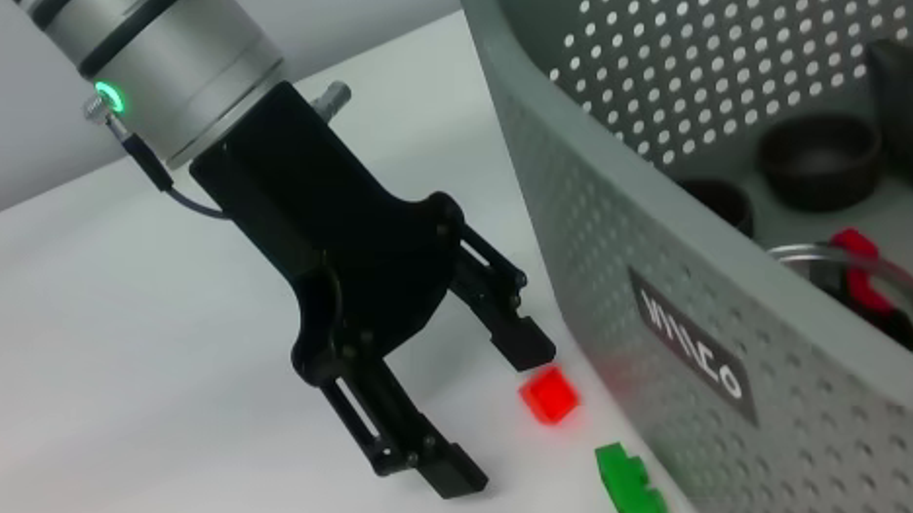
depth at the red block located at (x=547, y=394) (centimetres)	44.7
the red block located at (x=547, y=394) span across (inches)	0.7
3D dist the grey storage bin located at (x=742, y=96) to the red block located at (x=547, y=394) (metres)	0.155
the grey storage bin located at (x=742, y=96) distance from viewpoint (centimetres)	49.8
